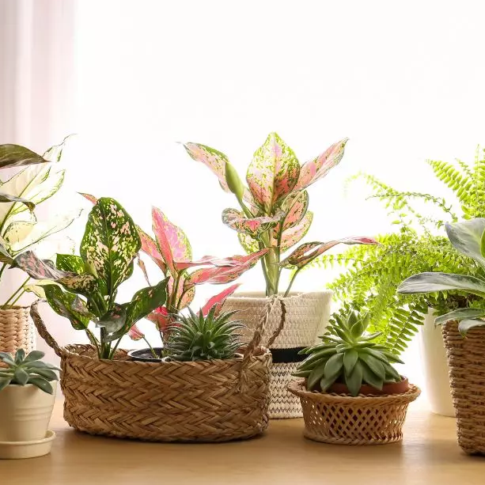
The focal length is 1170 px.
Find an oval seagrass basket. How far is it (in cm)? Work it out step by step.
Pixel: (164, 393)
Edges: (62, 386), (268, 400)
Apparent size = √((268 − 62)² + (400 − 386)²) = 206 px
Real size ≈ 25.6 cm
Depth = focal length × real size / apparent size = 1170 × 25.6 / 206 = 145.4 cm
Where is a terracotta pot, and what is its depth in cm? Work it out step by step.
Pixel: (373, 390)
Edges: (328, 390), (409, 388)
Apparent size = √((409 − 328)² + (390 − 388)²) = 81 px
Real size ≈ 10.0 cm
Depth = focal length × real size / apparent size = 1170 × 10.0 / 81 = 144.4 cm
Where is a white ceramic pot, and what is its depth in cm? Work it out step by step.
Pixel: (435, 368)
Edges: (429, 309), (442, 414)
Apparent size = √((442 − 429)² + (414 − 309)²) = 106 px
Real size ≈ 14.9 cm
Depth = focal length × real size / apparent size = 1170 × 14.9 / 106 = 164.5 cm
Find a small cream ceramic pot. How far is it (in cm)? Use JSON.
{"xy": [17, 411], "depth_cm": 138.1}
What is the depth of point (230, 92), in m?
2.03
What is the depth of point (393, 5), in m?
2.01
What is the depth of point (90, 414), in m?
1.48
